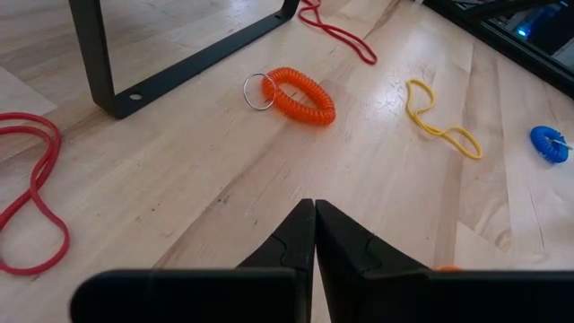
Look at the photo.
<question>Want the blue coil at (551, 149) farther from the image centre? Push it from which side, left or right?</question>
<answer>left</answer>
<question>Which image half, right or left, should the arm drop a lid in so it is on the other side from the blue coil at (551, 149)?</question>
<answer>left</answer>
